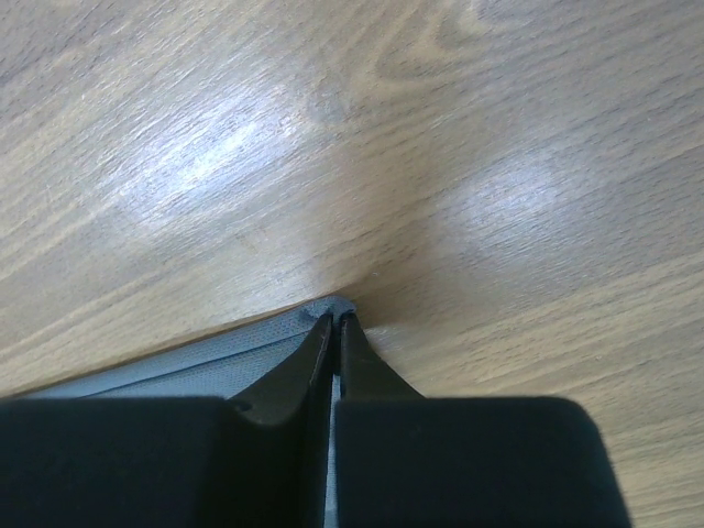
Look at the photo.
[INFO] nearer item, the surface at column 504, row 85 vs the surface at column 102, row 327: The surface at column 504, row 85.
[INFO] proximity winner the surface at column 332, row 139 vs the surface at column 139, row 278: The surface at column 332, row 139.
[INFO] viewer distance to the surface at column 299, row 250: 14.2 cm.
[INFO] the surface at column 475, row 77 vs the surface at column 633, row 327 closest: The surface at column 475, row 77.
[INFO] the surface at column 299, row 250 to the surface at column 102, row 327 dist: 8.8 cm.
[INFO] Distance (the surface at column 633, row 327, the surface at column 139, row 278): 17.1 cm.
